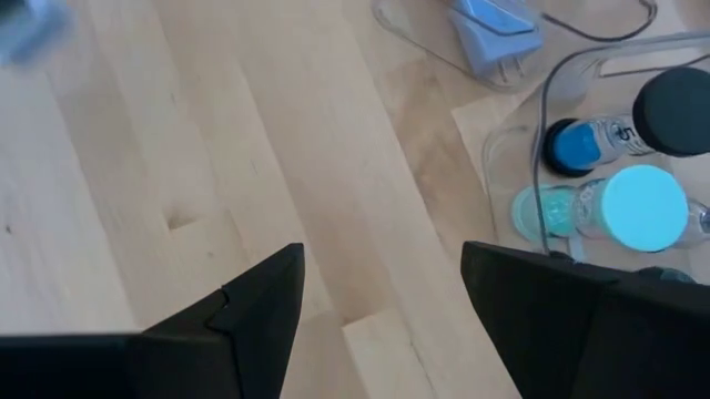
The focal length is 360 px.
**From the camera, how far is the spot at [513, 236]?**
276 millimeters

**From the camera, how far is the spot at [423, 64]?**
286 millimeters

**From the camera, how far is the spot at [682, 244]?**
261 millimeters

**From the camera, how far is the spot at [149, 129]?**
278 millimeters

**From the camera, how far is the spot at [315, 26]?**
287 millimeters

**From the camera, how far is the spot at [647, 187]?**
179 millimeters

